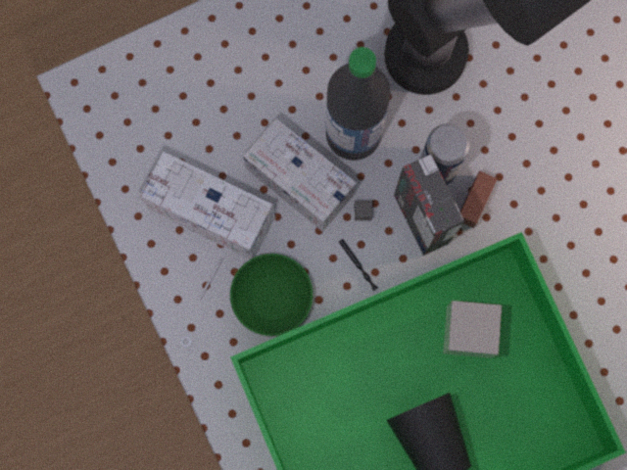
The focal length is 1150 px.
the box near [299, 174] depth (from camera) (feet): 5
the bottle near [357, 106] depth estimate (feet): 4
Euclidean the spot at [110, 104]–the box near [299, 174] (feet): 1
the block near [477, 198] camera range (feet): 5
depth reading for the spot at [464, 381] (feet): 5
